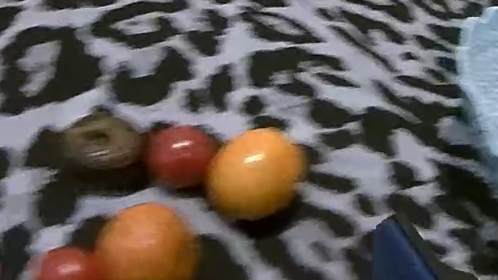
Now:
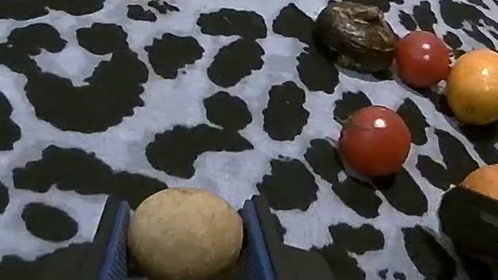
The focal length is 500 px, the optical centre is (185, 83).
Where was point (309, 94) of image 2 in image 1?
[40, 232]
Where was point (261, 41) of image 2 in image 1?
[0, 182]
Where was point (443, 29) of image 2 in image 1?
[243, 95]
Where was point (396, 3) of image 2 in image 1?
[182, 81]
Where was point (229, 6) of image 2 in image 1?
out of view
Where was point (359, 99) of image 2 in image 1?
[97, 224]
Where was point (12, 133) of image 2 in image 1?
out of view
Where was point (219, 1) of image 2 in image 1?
out of view
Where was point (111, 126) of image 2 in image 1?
out of view
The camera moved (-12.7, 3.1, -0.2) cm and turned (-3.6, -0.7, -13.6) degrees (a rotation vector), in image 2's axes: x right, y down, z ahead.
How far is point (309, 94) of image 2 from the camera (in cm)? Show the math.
In image 1: (40, 232)
Lens distortion: too large to triangulate
Depth by eye: about 21.2 cm
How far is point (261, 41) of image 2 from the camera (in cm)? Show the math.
In image 1: (0, 182)
Lens distortion: too large to triangulate
Depth by eye: about 23.0 cm
